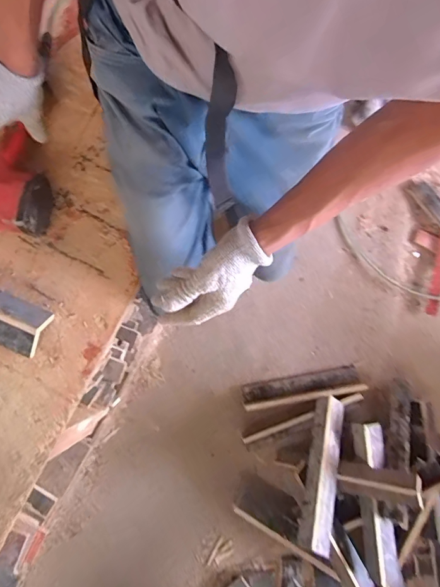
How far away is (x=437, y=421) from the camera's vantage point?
142.2 cm

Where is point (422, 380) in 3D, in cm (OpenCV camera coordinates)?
(72.4, 30.0, 148.6)

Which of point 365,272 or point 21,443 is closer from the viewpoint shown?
point 21,443

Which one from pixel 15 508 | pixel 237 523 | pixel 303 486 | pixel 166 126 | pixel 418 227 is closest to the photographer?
pixel 166 126

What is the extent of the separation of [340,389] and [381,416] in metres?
0.136

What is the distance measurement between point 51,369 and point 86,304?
11.2cm

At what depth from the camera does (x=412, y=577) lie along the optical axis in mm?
1313

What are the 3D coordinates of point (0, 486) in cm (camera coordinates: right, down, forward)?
(-32.6, 28.0, 60.0)

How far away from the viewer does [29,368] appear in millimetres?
613

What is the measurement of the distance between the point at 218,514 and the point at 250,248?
1.128 m

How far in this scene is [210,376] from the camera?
1307 mm

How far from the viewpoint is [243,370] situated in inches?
52.04

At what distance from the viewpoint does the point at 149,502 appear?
1270 mm

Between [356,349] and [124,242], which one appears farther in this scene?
[356,349]

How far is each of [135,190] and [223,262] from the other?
0.170 metres

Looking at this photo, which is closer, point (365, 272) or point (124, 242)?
point (124, 242)

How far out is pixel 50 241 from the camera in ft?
2.058

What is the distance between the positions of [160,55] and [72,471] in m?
1.100

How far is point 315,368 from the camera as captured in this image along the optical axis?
1.361 m

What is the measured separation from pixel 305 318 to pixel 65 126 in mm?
992

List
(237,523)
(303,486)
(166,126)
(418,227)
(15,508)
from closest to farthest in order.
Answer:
(166,126), (15,508), (303,486), (237,523), (418,227)

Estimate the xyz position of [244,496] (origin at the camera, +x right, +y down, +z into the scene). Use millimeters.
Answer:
(74, 634, 1330)

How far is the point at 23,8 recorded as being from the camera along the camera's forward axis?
14.31 inches
